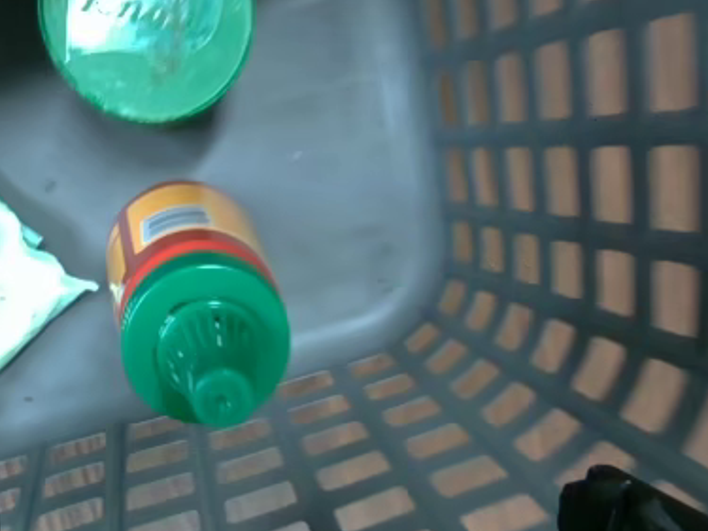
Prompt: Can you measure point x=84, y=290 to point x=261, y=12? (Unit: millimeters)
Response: Point x=261, y=12 lies at a distance from point x=84, y=290 of about 149mm.

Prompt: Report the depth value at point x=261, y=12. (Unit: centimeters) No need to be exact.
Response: The distance from the camera to point x=261, y=12 is 27cm.

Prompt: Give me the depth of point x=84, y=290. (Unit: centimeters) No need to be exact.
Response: The distance from the camera to point x=84, y=290 is 27cm.

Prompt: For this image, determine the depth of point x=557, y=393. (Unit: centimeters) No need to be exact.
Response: From the viewpoint of this photo, point x=557, y=393 is 23cm away.

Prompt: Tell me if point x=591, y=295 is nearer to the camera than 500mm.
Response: Yes.

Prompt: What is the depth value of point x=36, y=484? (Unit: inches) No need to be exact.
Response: Looking through the camera, point x=36, y=484 is about 9in away.

